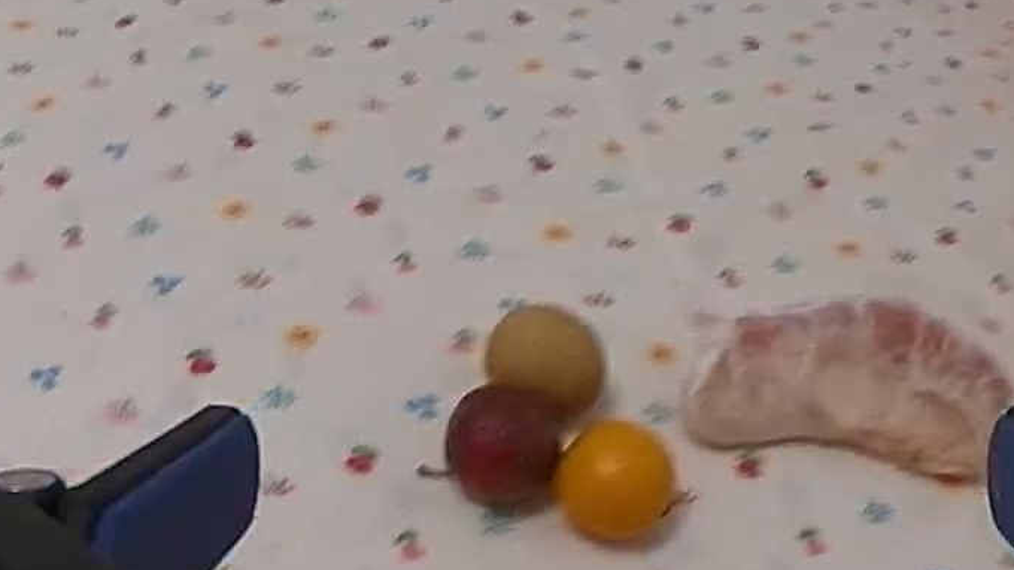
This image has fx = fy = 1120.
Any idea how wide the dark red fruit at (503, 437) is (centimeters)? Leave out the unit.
2.3

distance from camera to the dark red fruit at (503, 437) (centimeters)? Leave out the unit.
21.5

